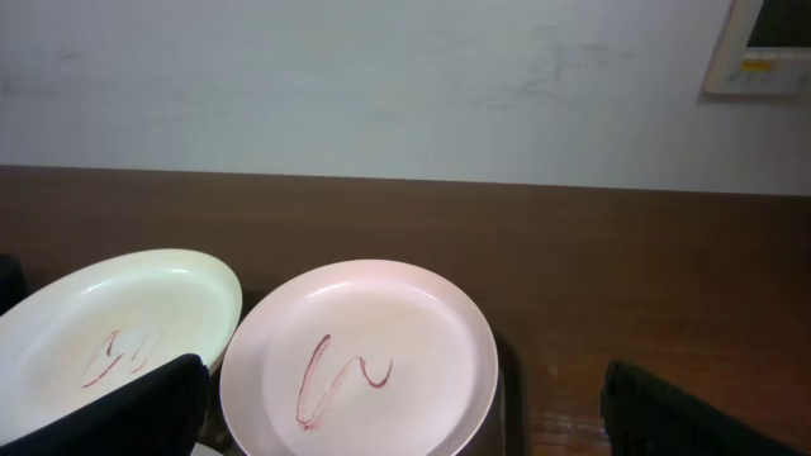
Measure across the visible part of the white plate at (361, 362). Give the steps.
True size ≈ 18.1 cm
Edges: (226, 358), (496, 358)
Size in the image = 496 - 226 = 270 px
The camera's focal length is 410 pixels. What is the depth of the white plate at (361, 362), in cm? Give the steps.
Depth = focal length * true size / size in the image = 410 * 18.1 / 270 = 27.5 cm
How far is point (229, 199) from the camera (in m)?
0.553
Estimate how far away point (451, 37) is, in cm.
48.5
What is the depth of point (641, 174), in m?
0.542
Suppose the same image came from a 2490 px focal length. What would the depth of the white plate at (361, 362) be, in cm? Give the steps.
Depth = focal length * true size / size in the image = 2490 * 18.1 / 270 = 166.9 cm
